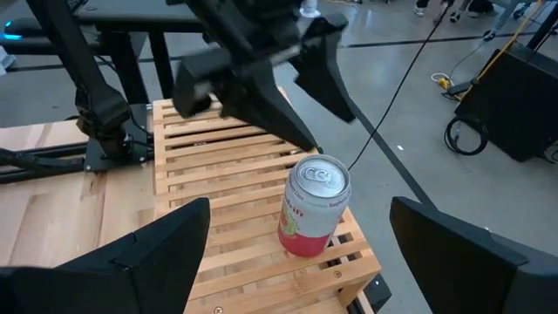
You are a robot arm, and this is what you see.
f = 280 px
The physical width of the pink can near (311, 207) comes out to sixty-three millimetres.
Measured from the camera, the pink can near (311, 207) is two hundred sixty-six millimetres away.
